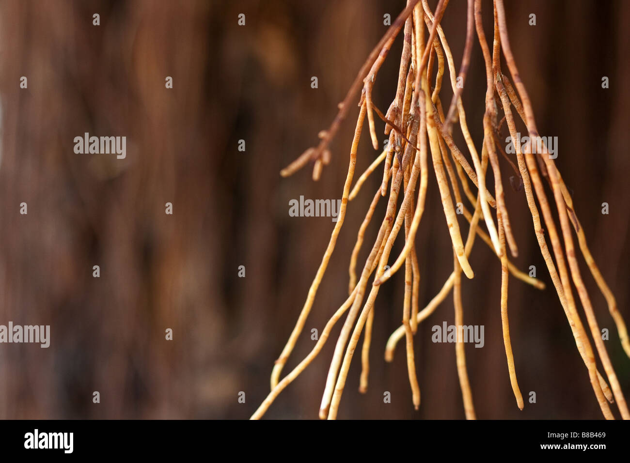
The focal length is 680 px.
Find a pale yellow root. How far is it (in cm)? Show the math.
Position in the image: (325, 257)
Edge pixels: (275, 386), (363, 104)
Size in pixels = √((363 - 275)² + (386 - 104)²) = 295 px
True size ≈ 14.0 cm
Depth = focal length · true size / size in pixels = 680 · 14.0 / 295 = 32.3 cm
